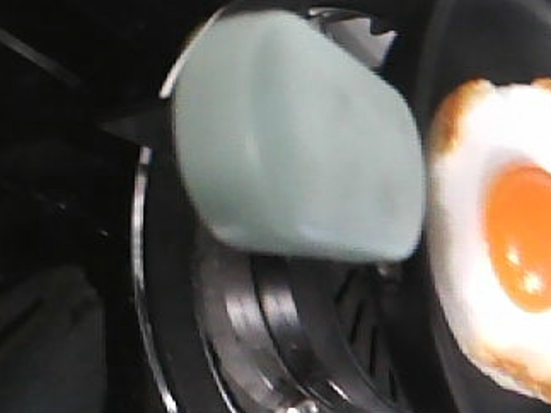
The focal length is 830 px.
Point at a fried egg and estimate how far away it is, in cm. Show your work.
Position in the image: (524, 253)
Opposite edges: (512, 86), (537, 397)
Span in the image = sqrt((537 - 512)**2 + (397 - 86)**2) = 312 px
True span ~ 8.6 cm
Depth = focal length * true span / span in the image = 830 * 8.6 / 312 = 22.9 cm
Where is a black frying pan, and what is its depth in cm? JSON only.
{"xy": [524, 2], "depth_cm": 26.0}
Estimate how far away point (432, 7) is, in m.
0.188
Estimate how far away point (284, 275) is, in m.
0.225
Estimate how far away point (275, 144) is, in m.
0.099
